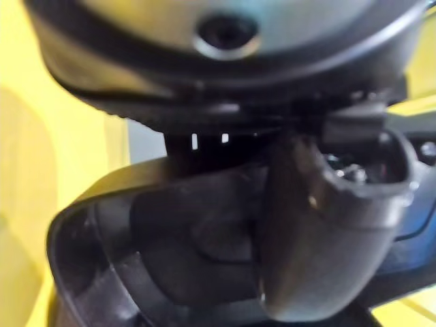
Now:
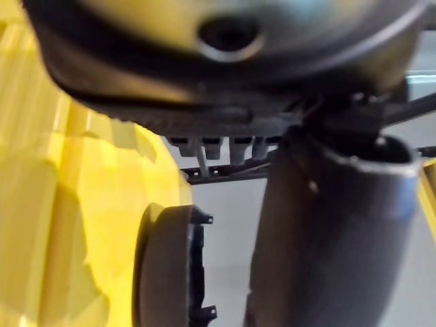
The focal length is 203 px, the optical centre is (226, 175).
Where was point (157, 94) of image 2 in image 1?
moved
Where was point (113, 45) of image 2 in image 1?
on the gripper
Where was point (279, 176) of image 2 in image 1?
on the gripper
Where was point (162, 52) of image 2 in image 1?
on the gripper
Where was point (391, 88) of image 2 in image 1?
on the gripper
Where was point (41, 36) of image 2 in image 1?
on the gripper
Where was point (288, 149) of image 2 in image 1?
on the gripper
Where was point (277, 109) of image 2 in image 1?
on the gripper
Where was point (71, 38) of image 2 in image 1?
on the gripper
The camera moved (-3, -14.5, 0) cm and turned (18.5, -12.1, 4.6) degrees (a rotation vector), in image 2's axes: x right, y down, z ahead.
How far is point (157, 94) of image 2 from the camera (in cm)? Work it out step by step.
Match in image 1: it moved, so can't triangulate
Depth ≈ 5.0 cm
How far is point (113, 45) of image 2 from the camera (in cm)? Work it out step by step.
Match in image 1: it moves with the camera, so can't triangulate
Depth ≈ 4.2 cm
